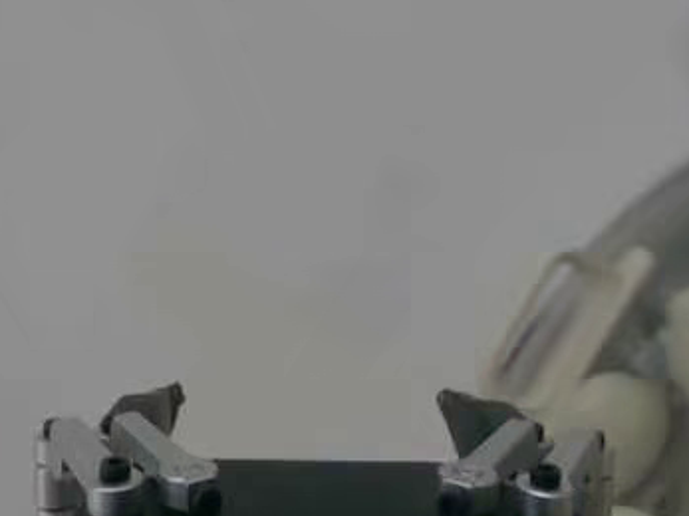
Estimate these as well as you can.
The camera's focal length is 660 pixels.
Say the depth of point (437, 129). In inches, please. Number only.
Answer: 26.4
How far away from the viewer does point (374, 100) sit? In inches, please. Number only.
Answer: 26.2
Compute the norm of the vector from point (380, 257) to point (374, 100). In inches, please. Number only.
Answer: 6.3
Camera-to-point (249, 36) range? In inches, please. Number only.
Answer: 26.0
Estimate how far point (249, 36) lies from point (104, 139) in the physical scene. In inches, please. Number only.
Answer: 7.2
